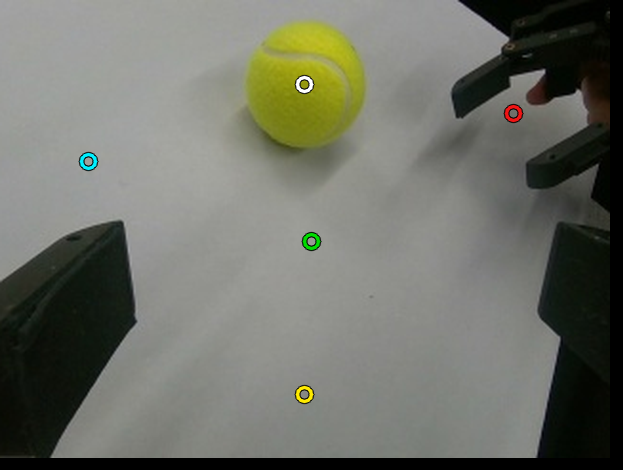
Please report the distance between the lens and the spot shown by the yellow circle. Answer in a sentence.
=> The depth is 186 mm.
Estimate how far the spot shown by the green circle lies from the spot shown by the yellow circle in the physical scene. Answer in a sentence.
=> The distance is about 79 mm.
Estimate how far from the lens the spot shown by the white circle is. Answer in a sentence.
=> Its depth is about 203 mm.
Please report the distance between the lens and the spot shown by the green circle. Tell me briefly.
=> Maybe 227 mm.
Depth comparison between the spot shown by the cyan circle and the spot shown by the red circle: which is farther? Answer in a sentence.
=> The spot shown by the red circle, it's more distant.
